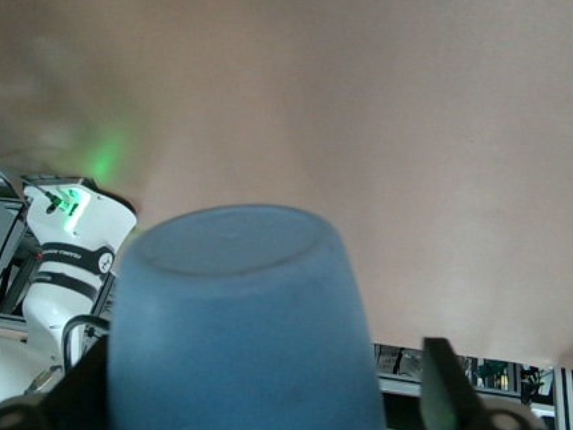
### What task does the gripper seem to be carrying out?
It seems to be grasping or moving an upside-down blue cup.

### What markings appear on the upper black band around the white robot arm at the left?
The band has small white lettering and a round white emblem.

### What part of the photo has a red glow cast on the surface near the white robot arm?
None; the glow at the upper left is green.

